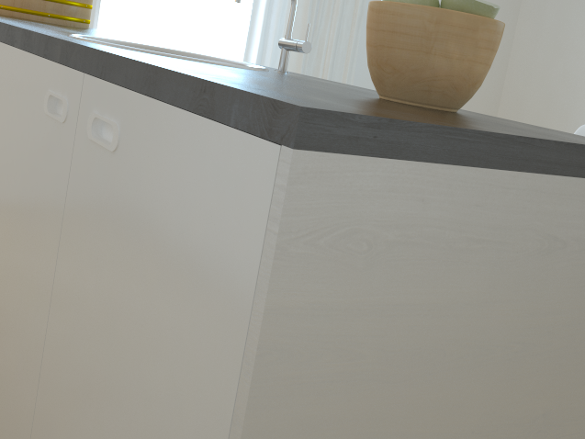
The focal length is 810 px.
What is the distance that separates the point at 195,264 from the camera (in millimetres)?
894

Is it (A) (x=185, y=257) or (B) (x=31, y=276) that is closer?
(A) (x=185, y=257)

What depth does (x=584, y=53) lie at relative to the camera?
204 inches

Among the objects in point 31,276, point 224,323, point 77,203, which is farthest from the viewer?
point 31,276

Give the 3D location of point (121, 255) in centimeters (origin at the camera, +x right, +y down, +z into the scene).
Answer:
(-22, 5, 107)

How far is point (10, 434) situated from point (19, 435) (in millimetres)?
56

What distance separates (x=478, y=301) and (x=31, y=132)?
0.88m

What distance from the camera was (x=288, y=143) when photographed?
0.75 m

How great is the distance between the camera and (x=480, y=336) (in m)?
0.95

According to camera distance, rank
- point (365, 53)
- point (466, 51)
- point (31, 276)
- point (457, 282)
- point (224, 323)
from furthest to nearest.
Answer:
1. point (365, 53)
2. point (31, 276)
3. point (466, 51)
4. point (457, 282)
5. point (224, 323)

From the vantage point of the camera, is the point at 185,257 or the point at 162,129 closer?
the point at 185,257

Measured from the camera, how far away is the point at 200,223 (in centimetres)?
89

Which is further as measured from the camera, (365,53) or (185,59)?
(365,53)

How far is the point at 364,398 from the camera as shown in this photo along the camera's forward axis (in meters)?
0.88

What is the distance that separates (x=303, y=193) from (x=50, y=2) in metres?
2.00

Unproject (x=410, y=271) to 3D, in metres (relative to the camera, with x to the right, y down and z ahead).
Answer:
(0.12, 0.05, 0.87)

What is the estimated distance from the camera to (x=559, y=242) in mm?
986

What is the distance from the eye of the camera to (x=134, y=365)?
1.02 meters

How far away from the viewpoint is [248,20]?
4.60 m

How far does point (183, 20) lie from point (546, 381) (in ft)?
12.1

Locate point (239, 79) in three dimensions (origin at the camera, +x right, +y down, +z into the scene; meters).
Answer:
(-0.07, -0.18, 1.04)

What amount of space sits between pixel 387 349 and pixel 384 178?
189 millimetres

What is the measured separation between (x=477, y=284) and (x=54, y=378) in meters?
0.69
